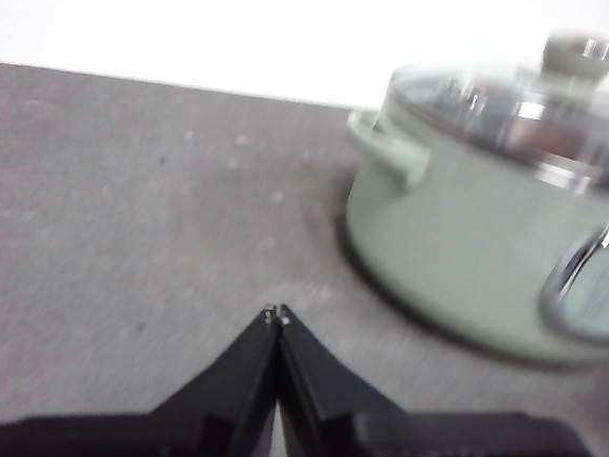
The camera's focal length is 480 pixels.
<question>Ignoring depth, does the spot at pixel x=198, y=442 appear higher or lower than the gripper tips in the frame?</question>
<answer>Lower</answer>
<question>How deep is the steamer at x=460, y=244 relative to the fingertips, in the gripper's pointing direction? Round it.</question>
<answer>About 16cm</answer>
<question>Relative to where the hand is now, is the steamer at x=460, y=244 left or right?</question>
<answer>Right</answer>
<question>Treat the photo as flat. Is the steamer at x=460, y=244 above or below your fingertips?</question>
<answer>Above</answer>
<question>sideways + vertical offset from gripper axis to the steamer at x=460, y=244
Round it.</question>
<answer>Right by 11cm, then down by 5cm</answer>
